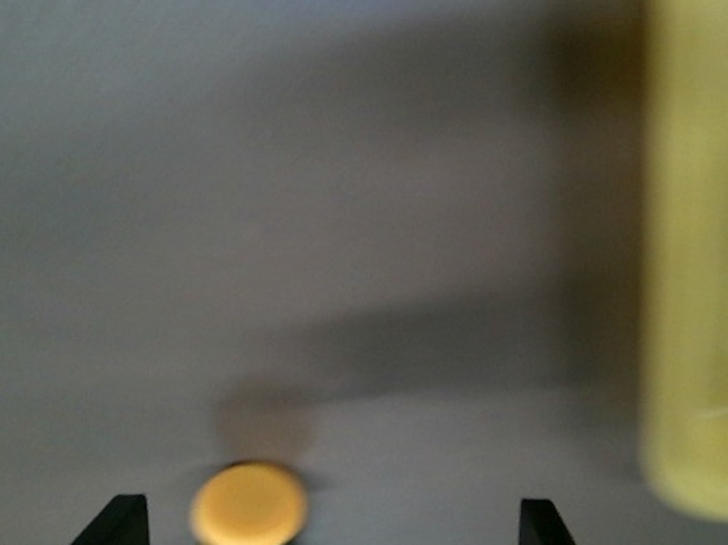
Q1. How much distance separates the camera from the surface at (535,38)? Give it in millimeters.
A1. 171 mm.

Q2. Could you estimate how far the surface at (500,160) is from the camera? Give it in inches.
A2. 7.3 in.

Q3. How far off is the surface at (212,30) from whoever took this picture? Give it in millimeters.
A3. 176 mm.

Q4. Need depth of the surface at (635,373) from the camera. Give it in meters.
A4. 0.215 m.

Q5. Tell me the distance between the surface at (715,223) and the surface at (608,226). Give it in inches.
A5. 1.3 in.

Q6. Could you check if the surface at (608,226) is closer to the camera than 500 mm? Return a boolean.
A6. True

